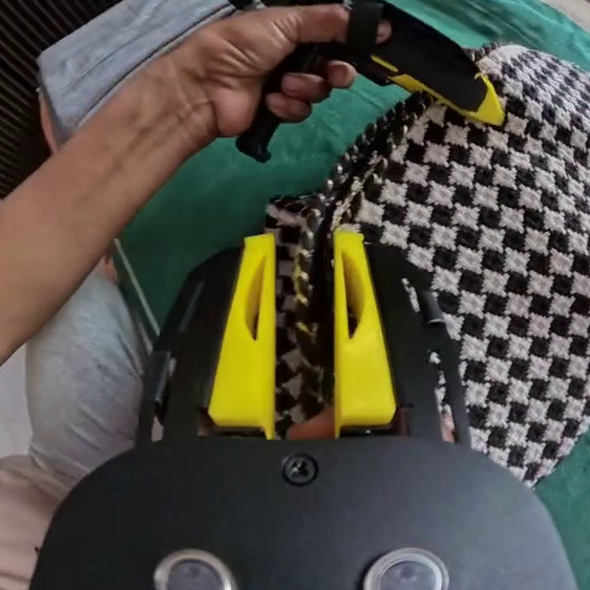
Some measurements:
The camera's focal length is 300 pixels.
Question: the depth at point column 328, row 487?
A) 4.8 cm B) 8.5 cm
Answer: A

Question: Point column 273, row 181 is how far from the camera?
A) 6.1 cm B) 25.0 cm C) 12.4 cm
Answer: B

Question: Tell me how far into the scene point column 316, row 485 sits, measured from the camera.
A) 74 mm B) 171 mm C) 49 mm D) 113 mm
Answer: C

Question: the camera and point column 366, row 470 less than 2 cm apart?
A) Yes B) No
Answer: B

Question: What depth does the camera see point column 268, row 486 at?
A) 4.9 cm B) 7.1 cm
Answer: A

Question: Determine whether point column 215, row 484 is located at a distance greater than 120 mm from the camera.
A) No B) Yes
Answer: A

